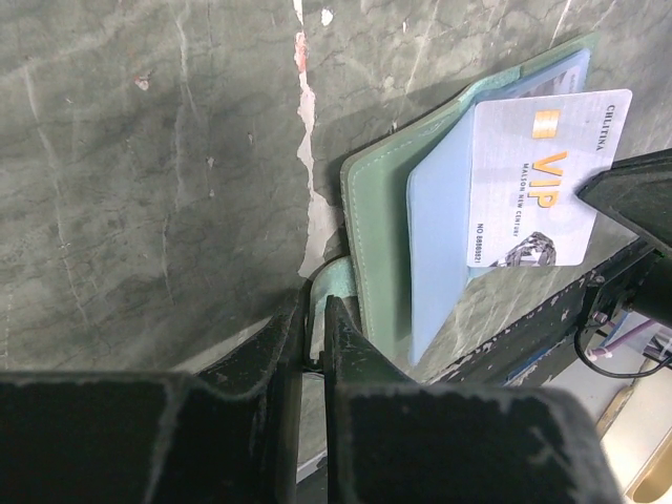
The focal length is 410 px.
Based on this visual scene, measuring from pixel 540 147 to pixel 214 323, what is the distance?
14.1 cm

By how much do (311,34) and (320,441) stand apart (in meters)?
0.182

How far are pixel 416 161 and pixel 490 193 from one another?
5.0 centimetres

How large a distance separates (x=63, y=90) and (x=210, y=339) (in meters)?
0.084

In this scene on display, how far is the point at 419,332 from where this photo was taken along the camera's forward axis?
0.181 m

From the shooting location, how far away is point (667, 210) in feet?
0.536

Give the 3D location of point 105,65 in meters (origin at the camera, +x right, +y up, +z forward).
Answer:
(-0.051, 0.042, 0.090)

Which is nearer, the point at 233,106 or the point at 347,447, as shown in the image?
the point at 347,447

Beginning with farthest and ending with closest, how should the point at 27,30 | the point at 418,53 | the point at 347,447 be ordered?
the point at 418,53
the point at 27,30
the point at 347,447

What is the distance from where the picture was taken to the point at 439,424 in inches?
1.34

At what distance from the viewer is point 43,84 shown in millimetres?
86

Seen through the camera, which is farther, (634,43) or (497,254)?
(634,43)

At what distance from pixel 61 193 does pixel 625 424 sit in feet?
3.099

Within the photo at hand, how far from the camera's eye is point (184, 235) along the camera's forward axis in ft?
0.388

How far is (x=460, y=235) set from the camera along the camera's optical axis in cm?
18.7

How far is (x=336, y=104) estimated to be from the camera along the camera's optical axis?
129 mm

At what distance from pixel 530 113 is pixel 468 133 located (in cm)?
2.3

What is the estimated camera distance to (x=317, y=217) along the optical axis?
0.144 m

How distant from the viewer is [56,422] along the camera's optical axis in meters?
0.032

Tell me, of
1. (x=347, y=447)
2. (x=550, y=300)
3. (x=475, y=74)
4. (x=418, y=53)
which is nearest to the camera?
(x=347, y=447)

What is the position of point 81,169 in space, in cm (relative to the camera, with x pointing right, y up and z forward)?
(-6.0, 2.0, 9.6)

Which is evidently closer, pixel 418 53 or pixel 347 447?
pixel 347 447

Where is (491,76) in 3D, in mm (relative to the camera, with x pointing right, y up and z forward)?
(62, 71, 162)
